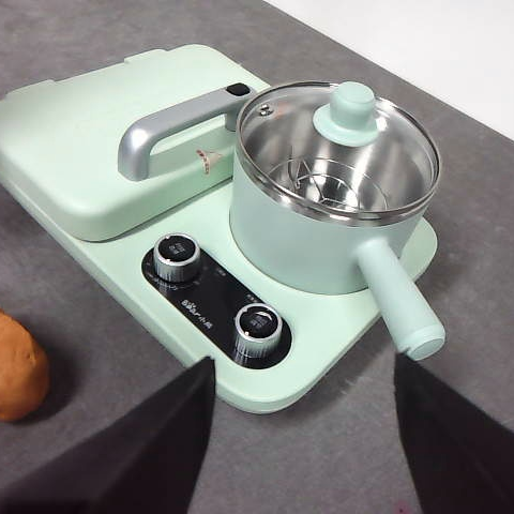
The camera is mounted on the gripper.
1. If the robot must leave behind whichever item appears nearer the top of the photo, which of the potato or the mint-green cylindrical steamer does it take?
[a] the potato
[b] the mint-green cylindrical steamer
a
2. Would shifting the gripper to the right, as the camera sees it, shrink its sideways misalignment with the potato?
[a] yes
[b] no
b
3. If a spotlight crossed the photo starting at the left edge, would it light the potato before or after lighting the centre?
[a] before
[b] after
a
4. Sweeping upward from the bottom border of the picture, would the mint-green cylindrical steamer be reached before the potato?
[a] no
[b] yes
a
